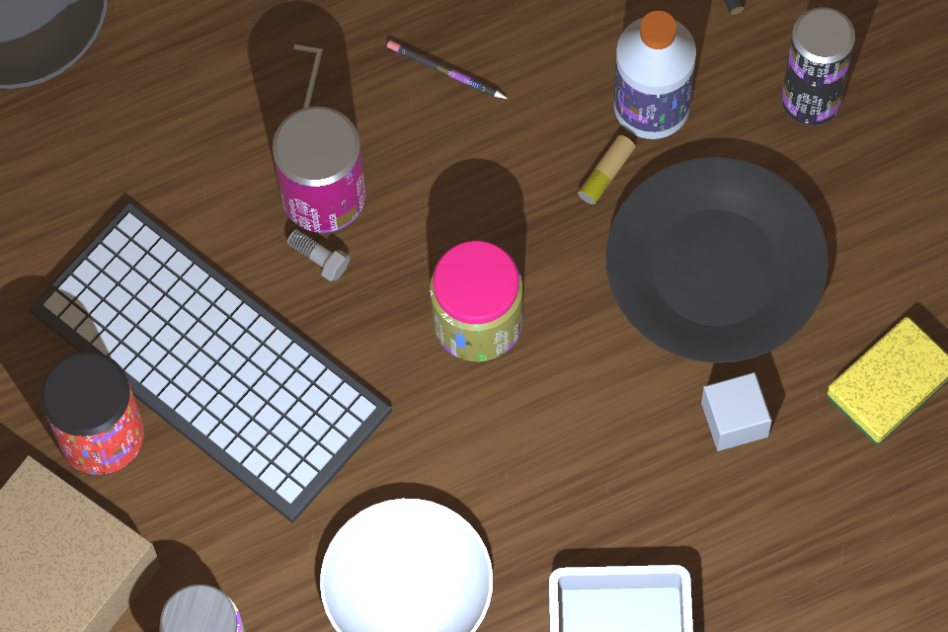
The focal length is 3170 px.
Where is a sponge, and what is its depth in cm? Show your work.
Location: (891, 380)
Opposite edges: (849, 419), (934, 341)
Size in pixels = √((934 - 849)² + (419 - 341)²) = 115 px
True size ≈ 10.0 cm
Distance = focal length · true size / size in pixels = 3170 · 10.0 / 115 = 275.7 cm
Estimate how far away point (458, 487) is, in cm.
268.2
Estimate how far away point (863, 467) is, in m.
2.68
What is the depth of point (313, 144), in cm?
267.8
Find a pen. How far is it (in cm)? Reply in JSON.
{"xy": [444, 69], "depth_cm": 281.5}
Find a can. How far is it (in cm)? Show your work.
Location: (818, 65)
Opposite edges: (787, 60), (847, 72)
Size in pixels = √((847 - 787)² + (72 - 60)²) = 61 px
True size ≈ 5.2 cm
Distance = focal length · true size / size in pixels = 3170 · 5.2 / 61 = 270.2 cm
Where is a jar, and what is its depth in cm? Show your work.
Location: (476, 300)
Opposite edges: (431, 300), (521, 300)
Size in pixels = 521 - 431 = 90 px
True size ≈ 7.6 cm
Distance = focal length · true size / size in pixels = 3170 · 7.6 / 90 = 267.7 cm
